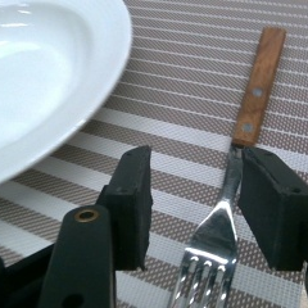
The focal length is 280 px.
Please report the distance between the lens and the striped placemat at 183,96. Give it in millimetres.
182 millimetres

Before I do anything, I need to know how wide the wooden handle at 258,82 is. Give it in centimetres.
1.4 centimetres

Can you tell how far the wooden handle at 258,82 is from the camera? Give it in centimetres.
16.9 centimetres

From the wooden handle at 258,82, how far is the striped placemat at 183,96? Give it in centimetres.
4.7 centimetres

